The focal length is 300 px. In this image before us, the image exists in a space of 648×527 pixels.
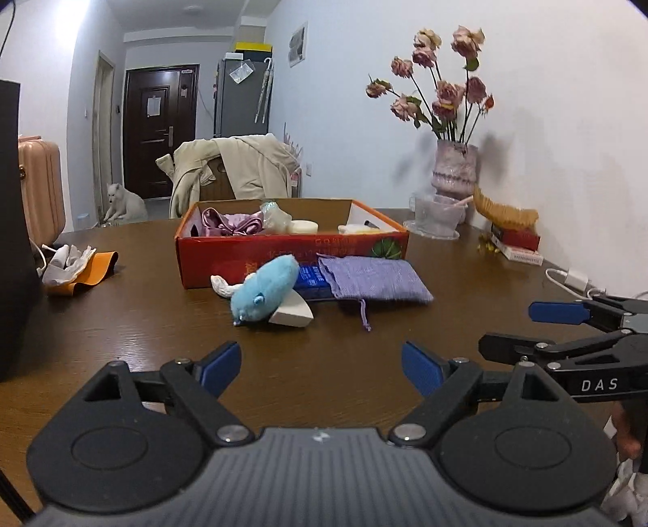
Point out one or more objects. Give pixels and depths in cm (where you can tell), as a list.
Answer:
- blue packet (312, 279): 36.5 cm
- clear plastic cup (439, 211)
- blue plush whale (265, 290): 28.8 cm
- white round puff (304, 226)
- white wedge sponge (292, 313): 30.0 cm
- lilac drawstring pouch (375, 279): 35.5 cm

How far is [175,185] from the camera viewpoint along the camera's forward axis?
1057 mm

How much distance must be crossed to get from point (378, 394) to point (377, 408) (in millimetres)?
16

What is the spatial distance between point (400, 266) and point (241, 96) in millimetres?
2978

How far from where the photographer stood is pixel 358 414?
21.7 centimetres

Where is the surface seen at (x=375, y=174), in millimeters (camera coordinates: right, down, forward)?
(231, -430, 1294)

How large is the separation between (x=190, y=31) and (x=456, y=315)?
4827 millimetres

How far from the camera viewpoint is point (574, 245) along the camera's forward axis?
533 mm

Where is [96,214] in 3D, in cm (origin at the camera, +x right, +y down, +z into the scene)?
(-256.5, -63.0, 267.1)

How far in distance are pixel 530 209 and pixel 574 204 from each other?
12.2 cm

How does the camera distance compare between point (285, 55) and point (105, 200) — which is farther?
point (105, 200)

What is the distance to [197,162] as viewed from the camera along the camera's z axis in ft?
3.51

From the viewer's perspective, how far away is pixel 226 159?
112.0 cm

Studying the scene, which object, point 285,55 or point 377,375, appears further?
point 285,55

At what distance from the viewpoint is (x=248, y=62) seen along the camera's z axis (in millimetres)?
2462

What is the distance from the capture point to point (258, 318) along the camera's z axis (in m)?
0.30

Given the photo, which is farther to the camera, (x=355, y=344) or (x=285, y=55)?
(x=285, y=55)

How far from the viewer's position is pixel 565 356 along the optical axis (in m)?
0.12
